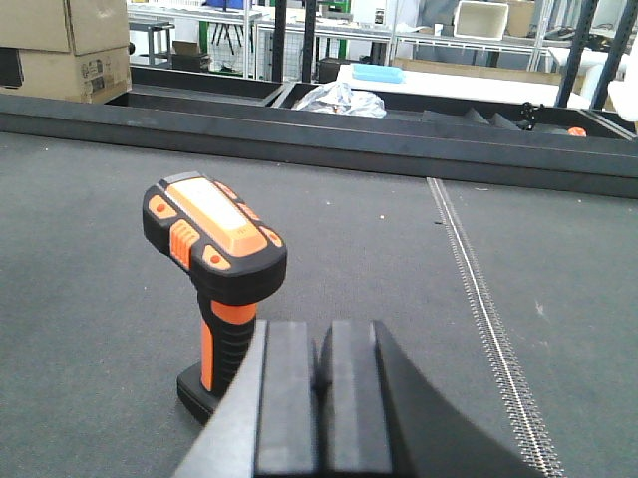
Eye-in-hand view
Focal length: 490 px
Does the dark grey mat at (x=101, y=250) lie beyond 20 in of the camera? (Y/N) Y.
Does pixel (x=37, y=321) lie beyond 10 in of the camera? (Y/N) Y.
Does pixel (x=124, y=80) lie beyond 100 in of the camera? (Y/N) N.
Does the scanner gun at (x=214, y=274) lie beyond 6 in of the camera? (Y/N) Y.
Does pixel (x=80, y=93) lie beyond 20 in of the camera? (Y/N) Y.
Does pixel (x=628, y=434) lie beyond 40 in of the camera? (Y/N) N.
